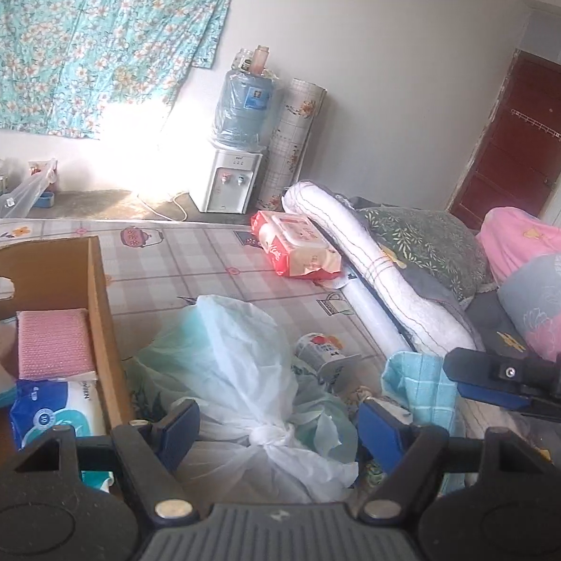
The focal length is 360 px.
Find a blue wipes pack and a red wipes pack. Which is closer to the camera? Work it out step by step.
Blue wipes pack: pixel (57, 412), depth ≈ 25.4 cm
Red wipes pack: pixel (299, 242), depth ≈ 59.9 cm
Comparison: 25.4 < 59.9
Answer: blue wipes pack
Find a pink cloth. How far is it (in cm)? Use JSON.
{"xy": [53, 342], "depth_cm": 31.6}
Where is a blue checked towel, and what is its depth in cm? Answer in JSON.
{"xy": [418, 384], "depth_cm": 36.6}
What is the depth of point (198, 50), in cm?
135.4
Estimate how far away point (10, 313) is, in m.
0.33
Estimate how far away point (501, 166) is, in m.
2.25
